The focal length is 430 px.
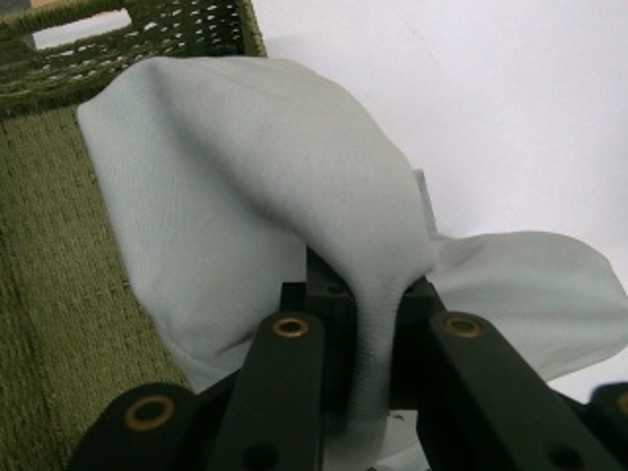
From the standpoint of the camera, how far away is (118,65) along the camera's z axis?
36.3cm

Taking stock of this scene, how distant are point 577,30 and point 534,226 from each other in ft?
0.700

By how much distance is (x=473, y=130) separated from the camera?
1.391 ft

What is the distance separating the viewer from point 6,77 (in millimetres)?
334

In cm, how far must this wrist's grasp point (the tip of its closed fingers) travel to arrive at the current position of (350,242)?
2.5

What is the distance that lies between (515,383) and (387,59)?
41.2cm

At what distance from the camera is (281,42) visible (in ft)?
1.348

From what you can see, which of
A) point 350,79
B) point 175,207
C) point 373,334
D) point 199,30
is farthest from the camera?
point 350,79

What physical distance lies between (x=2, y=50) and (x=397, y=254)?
357mm

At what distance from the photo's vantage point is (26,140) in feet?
1.227

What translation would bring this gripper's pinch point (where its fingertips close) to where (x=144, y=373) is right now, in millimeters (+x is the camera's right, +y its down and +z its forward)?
(-155, 112, 252)

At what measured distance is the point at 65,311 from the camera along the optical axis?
365 mm

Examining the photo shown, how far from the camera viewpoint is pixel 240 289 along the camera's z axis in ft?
0.452

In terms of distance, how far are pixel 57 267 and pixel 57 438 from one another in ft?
0.474

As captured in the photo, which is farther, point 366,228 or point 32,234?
point 32,234

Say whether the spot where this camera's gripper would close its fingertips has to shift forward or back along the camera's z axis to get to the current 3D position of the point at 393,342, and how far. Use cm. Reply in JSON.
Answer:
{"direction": "back", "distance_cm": 2.8}

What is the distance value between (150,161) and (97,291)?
268mm

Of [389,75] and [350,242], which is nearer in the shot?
[350,242]

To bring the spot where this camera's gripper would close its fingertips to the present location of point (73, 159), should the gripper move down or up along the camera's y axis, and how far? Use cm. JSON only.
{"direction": "up", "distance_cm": 7.5}

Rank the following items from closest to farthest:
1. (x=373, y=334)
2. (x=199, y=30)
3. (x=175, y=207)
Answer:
(x=373, y=334), (x=175, y=207), (x=199, y=30)

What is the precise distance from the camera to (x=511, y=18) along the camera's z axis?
43.7 centimetres

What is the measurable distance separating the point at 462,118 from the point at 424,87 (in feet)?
0.159

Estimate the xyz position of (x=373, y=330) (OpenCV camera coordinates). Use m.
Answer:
(0.012, 0.019, 0.085)

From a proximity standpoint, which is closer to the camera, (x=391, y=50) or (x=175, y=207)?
(x=175, y=207)

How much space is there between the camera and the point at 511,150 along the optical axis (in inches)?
16.79

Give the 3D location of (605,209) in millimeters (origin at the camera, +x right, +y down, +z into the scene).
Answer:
(295, -27, 431)

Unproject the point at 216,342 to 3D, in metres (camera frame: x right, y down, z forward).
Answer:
(-0.032, 0.035, 0.138)
